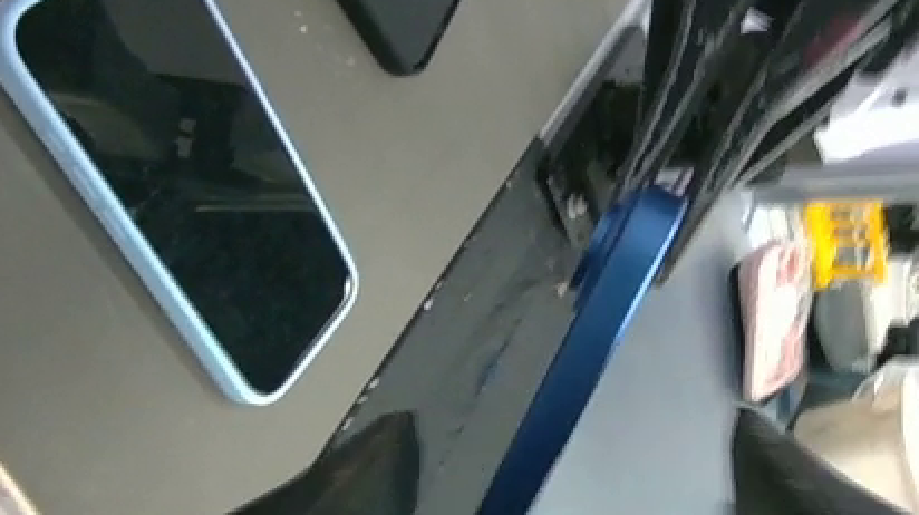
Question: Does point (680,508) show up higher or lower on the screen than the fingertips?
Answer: lower

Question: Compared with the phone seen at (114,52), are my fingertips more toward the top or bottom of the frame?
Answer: bottom

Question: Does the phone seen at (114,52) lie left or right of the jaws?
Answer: left

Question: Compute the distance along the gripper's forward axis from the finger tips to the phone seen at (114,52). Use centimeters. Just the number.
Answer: 14.3

